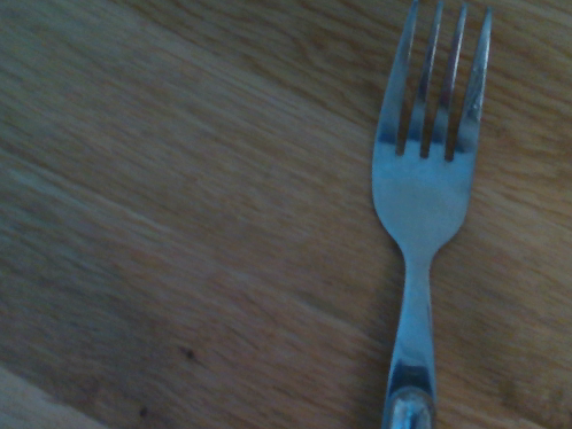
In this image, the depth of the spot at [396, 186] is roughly eight inches.
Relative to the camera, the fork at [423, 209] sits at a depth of eight inches.
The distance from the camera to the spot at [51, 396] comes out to seven inches.
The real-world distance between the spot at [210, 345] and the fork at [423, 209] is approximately three inches.
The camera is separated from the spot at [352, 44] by eight inches.
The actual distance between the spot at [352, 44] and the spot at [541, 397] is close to four inches.
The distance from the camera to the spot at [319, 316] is seven inches.
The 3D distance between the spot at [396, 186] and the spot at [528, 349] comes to two inches.
